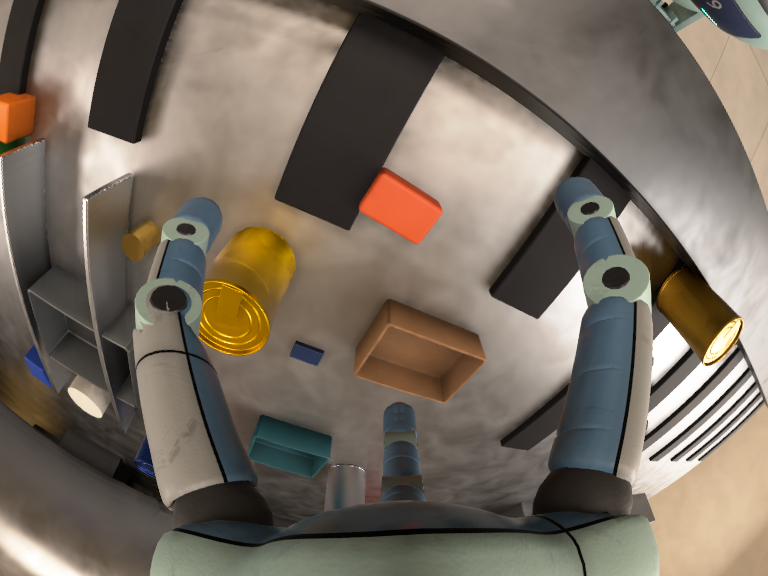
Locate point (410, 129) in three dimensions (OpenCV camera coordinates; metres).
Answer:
(0.018, -0.107, 0.204)

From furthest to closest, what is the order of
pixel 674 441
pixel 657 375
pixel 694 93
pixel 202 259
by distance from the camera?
pixel 674 441 > pixel 657 375 > pixel 694 93 > pixel 202 259

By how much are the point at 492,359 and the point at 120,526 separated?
70.9cm

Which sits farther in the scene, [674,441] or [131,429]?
[674,441]

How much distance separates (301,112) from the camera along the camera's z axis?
7.71 inches

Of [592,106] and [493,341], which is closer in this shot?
[592,106]

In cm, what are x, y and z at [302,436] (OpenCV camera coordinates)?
(-10.4, 18.9, 38.4)

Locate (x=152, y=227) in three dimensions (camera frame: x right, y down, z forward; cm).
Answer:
(-19.8, -5.2, 23.2)

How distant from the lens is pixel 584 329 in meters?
0.065

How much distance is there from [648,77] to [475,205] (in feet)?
0.531

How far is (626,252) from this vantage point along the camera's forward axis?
6.9 centimetres

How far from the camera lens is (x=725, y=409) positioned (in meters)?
0.502

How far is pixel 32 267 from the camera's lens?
0.217 metres

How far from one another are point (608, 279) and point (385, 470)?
12.2 cm

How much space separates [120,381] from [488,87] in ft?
1.578

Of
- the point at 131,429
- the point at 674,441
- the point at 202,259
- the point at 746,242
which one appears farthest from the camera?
the point at 674,441

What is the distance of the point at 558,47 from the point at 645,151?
94mm

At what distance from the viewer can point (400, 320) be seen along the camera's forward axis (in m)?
0.261

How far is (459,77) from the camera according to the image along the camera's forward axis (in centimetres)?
18.3

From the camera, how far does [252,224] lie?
24.1 centimetres

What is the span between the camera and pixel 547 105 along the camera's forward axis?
0.500ft

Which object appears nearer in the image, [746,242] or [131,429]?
[746,242]

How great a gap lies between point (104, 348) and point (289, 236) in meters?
0.235
